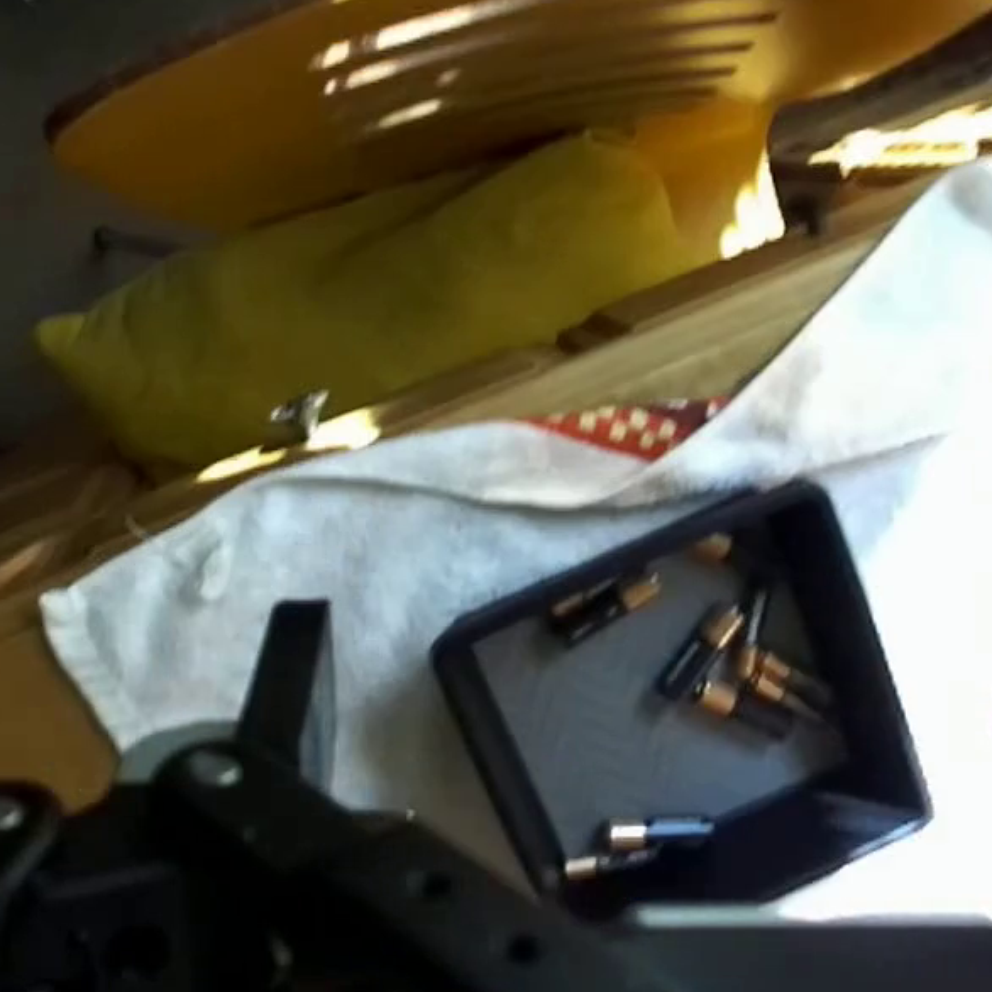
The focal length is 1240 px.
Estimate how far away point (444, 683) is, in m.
0.481
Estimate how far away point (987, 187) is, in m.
0.504
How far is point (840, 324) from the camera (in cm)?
50.6
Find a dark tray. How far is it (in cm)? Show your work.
Location: (595, 754)
Edge pixels: (495, 810), (878, 642)
Apparent span = √((878 - 495)² + (810 - 642)²) = 418 px
Physical span ≈ 16.9 cm
Distance = focal length × physical span / apparent span = 1240 × 16.9 / 418 = 50.1 cm
